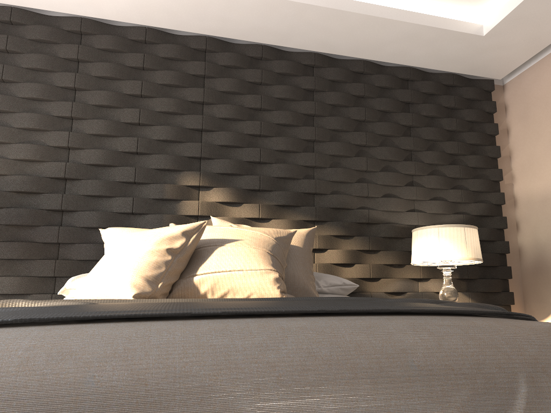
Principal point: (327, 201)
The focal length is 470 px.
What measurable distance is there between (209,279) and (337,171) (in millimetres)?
1635

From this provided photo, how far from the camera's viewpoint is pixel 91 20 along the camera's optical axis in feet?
10.3

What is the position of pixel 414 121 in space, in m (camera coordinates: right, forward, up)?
(0.68, 3.74, 0.63)

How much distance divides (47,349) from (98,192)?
2219 millimetres

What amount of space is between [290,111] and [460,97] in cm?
146

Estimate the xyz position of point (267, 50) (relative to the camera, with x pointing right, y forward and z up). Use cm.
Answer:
(-44, 348, 112)

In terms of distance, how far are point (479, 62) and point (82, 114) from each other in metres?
2.94

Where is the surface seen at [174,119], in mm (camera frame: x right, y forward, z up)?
(-1035, 3205, 560)

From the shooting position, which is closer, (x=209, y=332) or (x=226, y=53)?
(x=209, y=332)

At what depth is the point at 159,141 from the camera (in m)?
3.14

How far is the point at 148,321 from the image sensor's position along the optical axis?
1125mm

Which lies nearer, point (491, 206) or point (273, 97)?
point (273, 97)

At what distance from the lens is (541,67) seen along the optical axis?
375cm

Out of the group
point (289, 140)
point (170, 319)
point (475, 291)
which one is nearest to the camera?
point (170, 319)

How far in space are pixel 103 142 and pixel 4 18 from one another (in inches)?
38.4

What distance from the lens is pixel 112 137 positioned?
3.06 meters

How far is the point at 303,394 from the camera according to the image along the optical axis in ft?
3.11

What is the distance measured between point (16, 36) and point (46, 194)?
104cm

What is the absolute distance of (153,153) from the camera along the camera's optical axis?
3.10 m

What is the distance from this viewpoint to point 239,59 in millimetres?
3397

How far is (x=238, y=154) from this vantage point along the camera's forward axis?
3.28 metres

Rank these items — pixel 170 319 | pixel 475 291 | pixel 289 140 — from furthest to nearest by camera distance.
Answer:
1. pixel 475 291
2. pixel 289 140
3. pixel 170 319

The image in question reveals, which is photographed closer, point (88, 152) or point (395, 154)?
point (88, 152)
